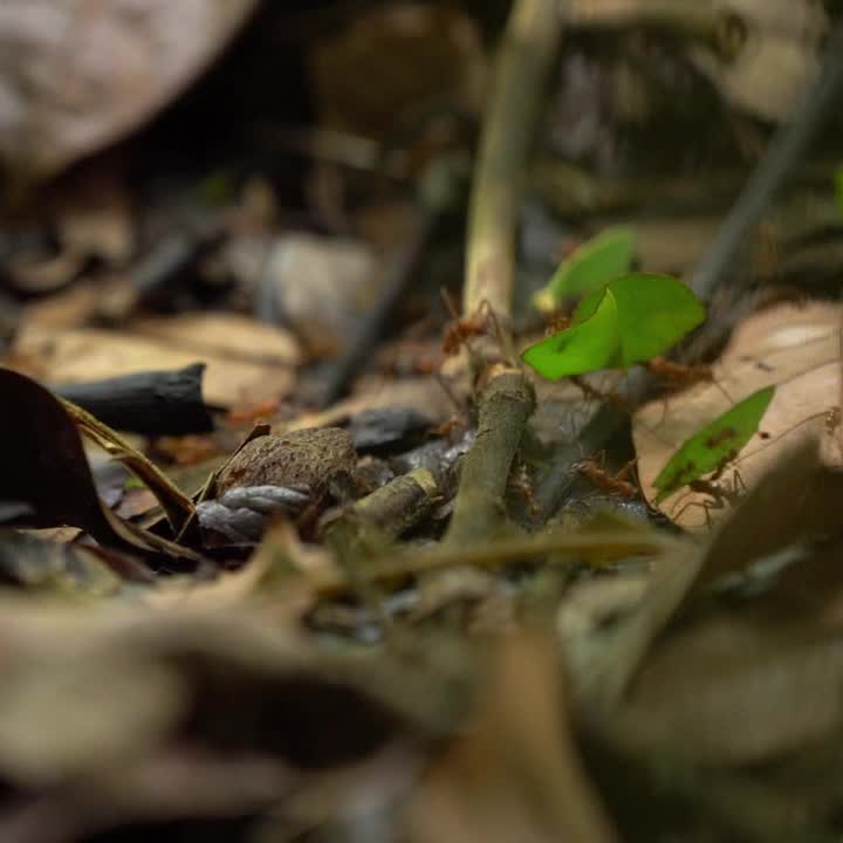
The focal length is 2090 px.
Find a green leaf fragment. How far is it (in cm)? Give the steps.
Pixel: (619, 327)
Opposite edges: (530, 364), (693, 294)
Size in pixels = sqrt((693 - 530)^2 + (364 - 294)^2) = 177 px
Physical size: about 1.4 cm
Depth = focal length * physical size / size in pixels = 2090 * 1.4 / 177 = 16.5 cm
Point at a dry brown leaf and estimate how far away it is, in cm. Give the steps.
Pixel: (172, 347)
Opposite edges: (16, 347), (297, 362)
Size in pixels = sqrt((297 - 16)^2 + (362 - 347)^2) = 281 px
Physical size: about 3.4 cm
Depth = focal length * physical size / size in pixels = 2090 * 3.4 / 281 = 25.3 cm
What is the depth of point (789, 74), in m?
0.274
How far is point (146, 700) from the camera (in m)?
0.117
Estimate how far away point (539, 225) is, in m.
0.275
